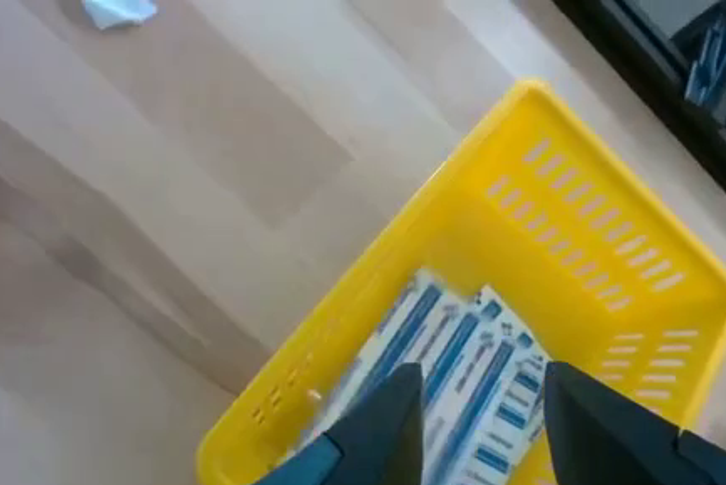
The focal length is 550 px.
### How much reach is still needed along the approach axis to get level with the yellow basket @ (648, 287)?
The yellow basket @ (648, 287) is 0.105 meters ahead.

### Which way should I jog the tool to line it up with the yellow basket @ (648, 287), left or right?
The answer is right.

